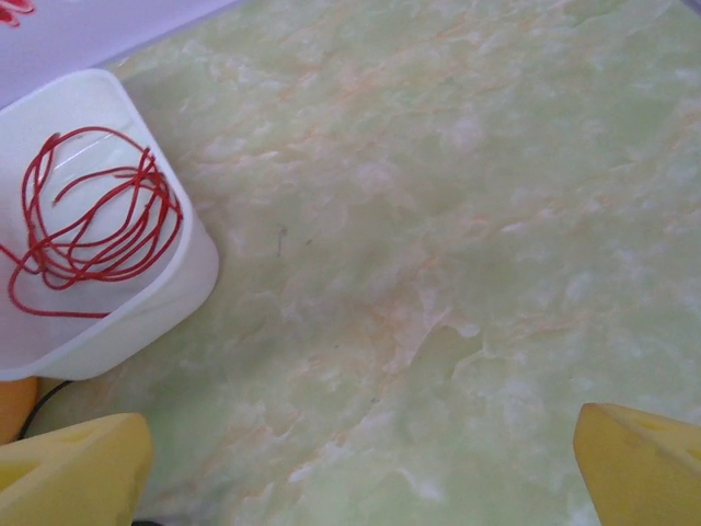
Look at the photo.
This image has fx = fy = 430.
Q1. Give a pixel on the white bin, and its distance along the optical axis in centimetres.
A1. [164, 301], 26.3 centimeters

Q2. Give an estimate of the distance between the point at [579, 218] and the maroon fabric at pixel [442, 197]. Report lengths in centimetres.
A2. I can't spot any maroon fabric.

